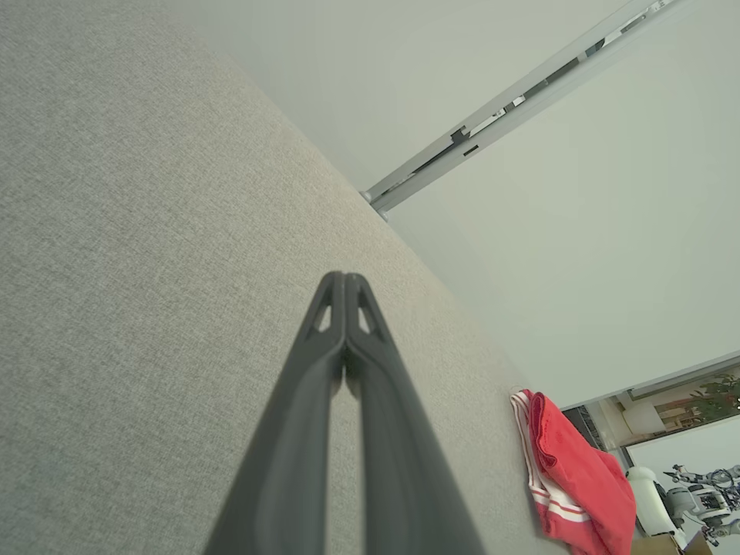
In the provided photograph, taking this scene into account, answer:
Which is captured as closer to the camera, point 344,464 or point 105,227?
point 105,227

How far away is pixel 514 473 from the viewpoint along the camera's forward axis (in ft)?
1.541

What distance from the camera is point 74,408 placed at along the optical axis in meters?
0.149

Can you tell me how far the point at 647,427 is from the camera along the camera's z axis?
3816 mm

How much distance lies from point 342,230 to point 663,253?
0.975 metres

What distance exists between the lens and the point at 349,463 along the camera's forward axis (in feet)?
0.856

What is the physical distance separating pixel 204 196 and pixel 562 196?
0.882m

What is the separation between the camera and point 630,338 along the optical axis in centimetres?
118.0

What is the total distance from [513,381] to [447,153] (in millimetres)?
508

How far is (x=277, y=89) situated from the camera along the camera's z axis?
76.2cm

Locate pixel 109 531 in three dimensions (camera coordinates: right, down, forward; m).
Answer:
(-0.110, 0.109, 0.147)

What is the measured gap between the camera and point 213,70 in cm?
35.4

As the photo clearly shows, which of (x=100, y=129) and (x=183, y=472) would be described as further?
(x=100, y=129)

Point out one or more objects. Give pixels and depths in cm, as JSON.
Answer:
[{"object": "red garment", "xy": [570, 471], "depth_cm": 49.5}]

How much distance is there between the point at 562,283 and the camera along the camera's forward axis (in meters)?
1.074

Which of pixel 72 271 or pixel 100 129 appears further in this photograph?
pixel 100 129

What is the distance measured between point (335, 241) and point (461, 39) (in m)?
0.572

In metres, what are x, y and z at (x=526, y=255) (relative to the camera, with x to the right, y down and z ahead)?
(0.410, -0.059, 1.026)
